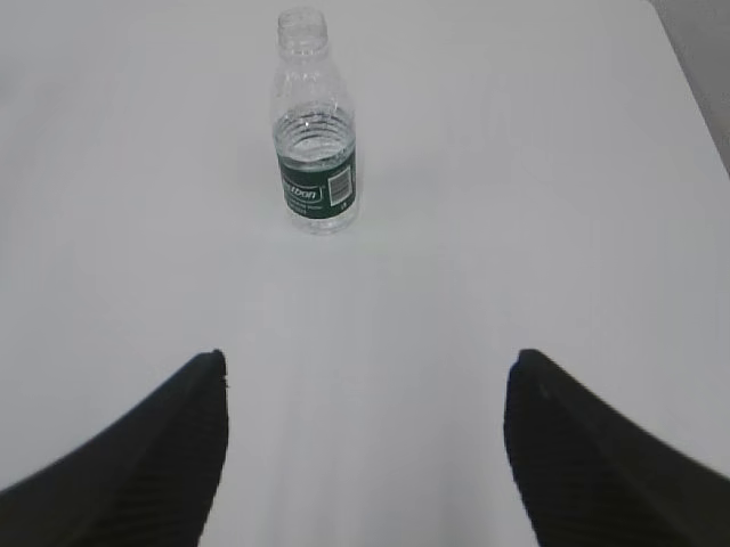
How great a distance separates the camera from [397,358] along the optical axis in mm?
394

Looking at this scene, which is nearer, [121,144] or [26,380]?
[26,380]

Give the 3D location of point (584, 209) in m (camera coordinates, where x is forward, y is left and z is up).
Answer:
(0.472, -0.182, 0.037)

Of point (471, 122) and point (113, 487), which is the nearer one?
point (113, 487)

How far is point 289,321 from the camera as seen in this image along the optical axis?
1.353 feet

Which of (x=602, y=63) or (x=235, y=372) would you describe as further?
(x=602, y=63)

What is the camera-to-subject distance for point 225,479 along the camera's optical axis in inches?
13.64

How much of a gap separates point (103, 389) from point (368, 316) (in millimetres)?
188

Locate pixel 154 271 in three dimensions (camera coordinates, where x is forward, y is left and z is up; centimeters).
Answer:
(43.7, 16.6, -1.5)

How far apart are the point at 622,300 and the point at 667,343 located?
0.042m

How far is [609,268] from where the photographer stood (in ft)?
1.433

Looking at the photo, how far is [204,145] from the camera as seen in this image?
518 millimetres

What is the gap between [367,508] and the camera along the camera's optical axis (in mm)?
337

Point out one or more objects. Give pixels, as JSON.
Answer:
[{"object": "clear ribbed green-labelled water bottle", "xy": [315, 137]}]

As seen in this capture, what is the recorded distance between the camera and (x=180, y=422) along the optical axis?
0.302ft

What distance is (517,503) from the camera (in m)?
0.337

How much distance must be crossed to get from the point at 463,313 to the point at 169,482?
34.2 centimetres

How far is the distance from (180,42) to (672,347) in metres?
0.552
